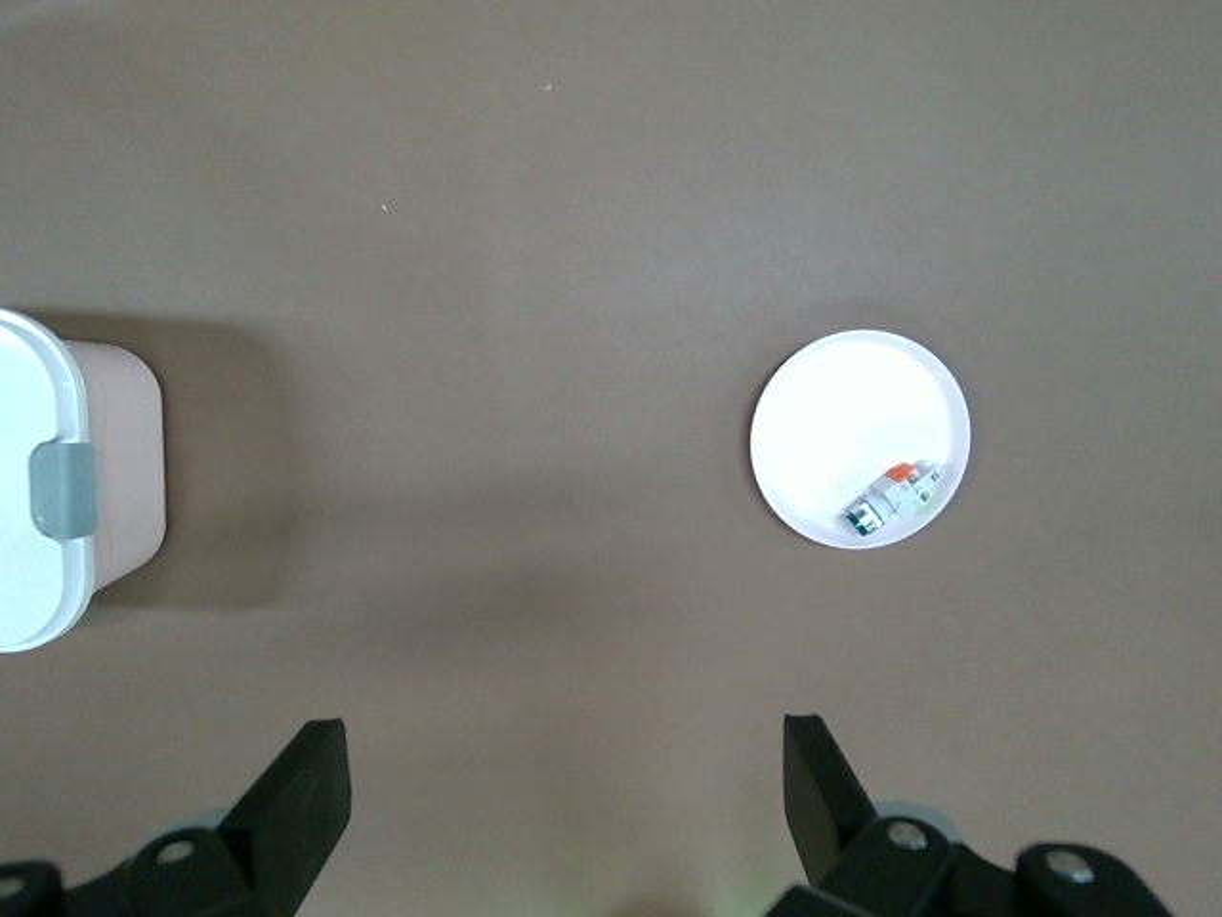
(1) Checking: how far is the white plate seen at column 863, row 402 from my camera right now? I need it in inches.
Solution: Roughly 24.8 inches
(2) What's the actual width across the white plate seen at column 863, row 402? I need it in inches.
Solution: Roughly 7.3 inches
